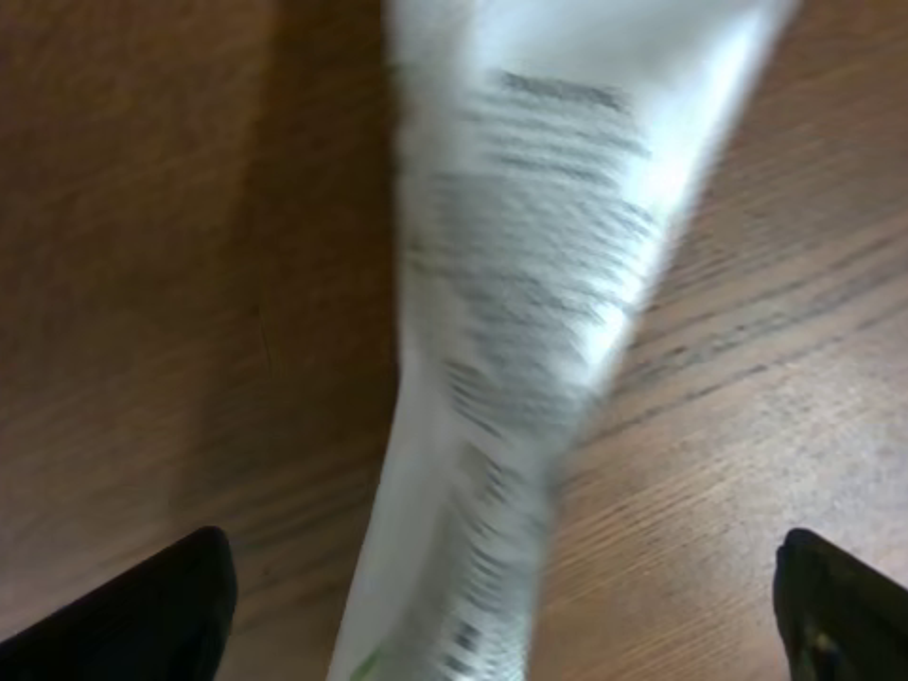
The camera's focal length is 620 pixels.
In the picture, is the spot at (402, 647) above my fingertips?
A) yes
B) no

B)

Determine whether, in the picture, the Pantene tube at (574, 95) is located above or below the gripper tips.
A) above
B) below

A)

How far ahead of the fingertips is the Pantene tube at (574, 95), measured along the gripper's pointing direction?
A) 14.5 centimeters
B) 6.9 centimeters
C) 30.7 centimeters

B)

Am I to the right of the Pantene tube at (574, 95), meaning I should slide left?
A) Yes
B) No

B)

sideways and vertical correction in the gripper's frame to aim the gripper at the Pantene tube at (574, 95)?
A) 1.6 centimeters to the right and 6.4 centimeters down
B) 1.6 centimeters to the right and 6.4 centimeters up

B)

